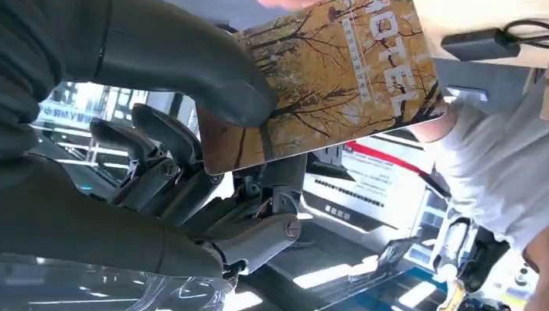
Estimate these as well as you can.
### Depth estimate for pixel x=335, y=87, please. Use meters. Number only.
0.11

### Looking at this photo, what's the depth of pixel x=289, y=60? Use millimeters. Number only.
119

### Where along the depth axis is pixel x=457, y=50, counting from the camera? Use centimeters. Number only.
42

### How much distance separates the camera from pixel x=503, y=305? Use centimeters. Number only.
162

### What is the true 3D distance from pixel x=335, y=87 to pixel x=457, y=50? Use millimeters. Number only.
384

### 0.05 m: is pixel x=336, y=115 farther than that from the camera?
Yes

